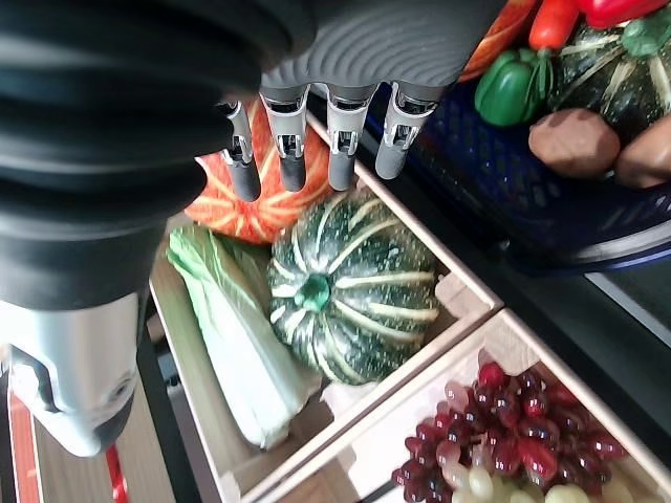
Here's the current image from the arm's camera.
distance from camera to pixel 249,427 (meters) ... 0.422
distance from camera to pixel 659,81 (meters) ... 0.336
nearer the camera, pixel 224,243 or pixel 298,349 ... pixel 298,349
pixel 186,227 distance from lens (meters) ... 0.455
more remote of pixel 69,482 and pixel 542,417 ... pixel 69,482
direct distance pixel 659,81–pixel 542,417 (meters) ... 0.361
